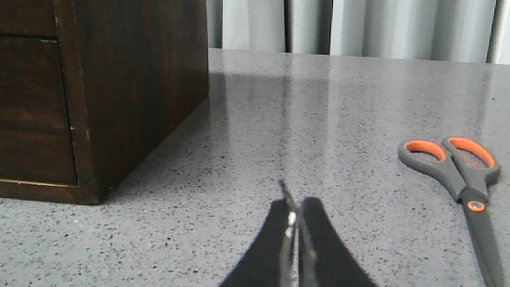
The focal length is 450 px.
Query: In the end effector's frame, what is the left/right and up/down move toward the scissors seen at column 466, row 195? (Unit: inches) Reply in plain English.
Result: Aligning the claw with the scissors seen at column 466, row 195 in the end effector's frame takes 4.8 inches to the right and 4.0 inches down.
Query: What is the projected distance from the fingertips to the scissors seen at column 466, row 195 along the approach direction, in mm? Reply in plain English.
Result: In the gripper's forward direction, the gap from the tips to the scissors seen at column 466, row 195 measures 182 millimeters.
